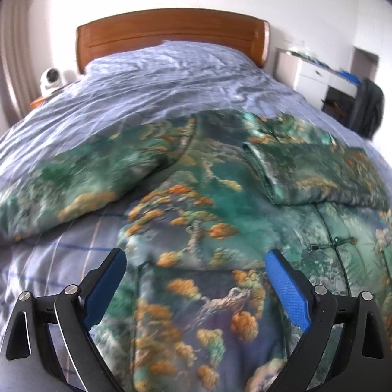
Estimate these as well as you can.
Question: What depth does the camera see the large padded jacket at (196,217) at?
Answer: About 0.207 metres.

Question: Distance from camera to the spot at (165,252): does it exceed 0.12 metres?
Answer: yes

Question: the spot at (37,239) or the spot at (103,277) nearer to camera
Answer: That's the spot at (103,277).

Question: Depth to the spot at (311,175), please.
Answer: I'd estimate 0.251 metres.

Question: i need the depth for the spot at (199,85)
Answer: Maybe 0.704 metres.

